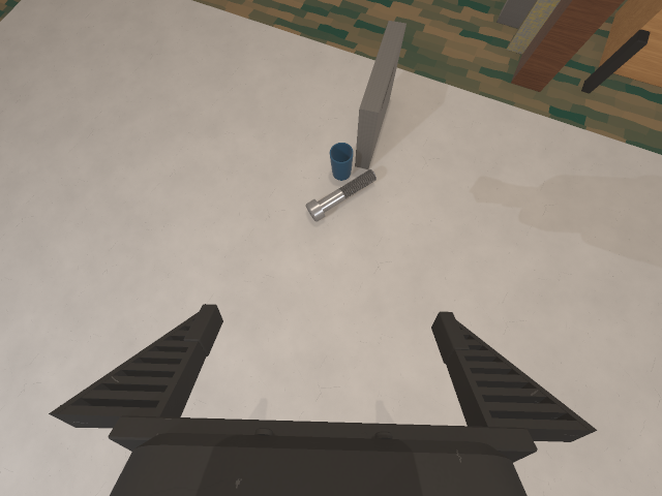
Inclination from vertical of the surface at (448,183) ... 90°
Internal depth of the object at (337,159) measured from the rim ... 1.9 inches
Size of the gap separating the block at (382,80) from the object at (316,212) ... 0.4 inches
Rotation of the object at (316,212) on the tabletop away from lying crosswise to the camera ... 33°
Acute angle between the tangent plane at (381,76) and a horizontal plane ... 0°
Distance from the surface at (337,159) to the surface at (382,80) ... 4.8 inches
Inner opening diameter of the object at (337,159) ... 1.2 inches
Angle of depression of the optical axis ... 76°
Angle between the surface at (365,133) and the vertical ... 0°
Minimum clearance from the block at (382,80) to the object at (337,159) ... 0.3 inches
